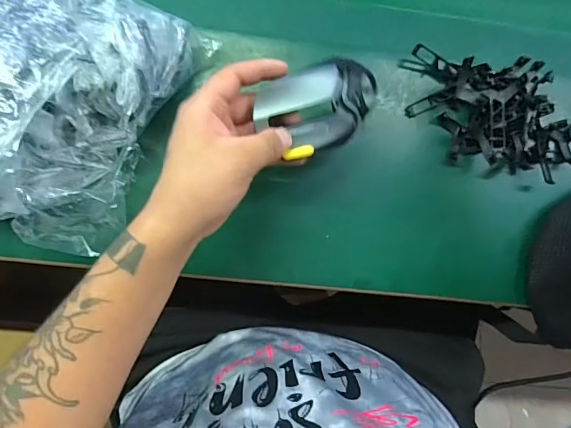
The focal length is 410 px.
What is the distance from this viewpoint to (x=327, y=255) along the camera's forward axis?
0.426 metres

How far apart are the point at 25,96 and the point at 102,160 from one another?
102mm

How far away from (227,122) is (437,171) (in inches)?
9.35

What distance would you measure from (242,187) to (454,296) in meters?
0.275

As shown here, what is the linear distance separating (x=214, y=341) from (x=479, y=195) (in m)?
0.334

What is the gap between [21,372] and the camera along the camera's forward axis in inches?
11.15

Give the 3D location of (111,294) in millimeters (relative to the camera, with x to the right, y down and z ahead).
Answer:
(-120, 56, 284)

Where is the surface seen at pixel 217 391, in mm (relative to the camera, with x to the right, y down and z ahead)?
(-58, 152, 353)

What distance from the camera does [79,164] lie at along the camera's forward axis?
364 mm

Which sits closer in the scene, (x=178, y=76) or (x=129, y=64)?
(x=129, y=64)

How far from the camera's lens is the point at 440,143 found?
1.406ft

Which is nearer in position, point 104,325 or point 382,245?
point 104,325

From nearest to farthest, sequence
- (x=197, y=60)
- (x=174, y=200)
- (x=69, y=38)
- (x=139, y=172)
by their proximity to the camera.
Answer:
(x=174, y=200) → (x=69, y=38) → (x=139, y=172) → (x=197, y=60)

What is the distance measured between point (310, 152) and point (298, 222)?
0.103m

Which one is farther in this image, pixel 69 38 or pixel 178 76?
pixel 178 76

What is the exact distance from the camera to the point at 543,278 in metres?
0.415

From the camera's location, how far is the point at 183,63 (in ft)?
1.255

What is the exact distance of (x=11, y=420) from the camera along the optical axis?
272 millimetres

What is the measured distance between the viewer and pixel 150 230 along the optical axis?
11.24 inches

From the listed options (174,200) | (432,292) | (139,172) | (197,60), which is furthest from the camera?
(432,292)

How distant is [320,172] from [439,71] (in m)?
0.163

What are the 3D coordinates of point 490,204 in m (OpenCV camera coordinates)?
(0.219, -0.010, 0.440)

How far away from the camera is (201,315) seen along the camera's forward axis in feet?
1.871
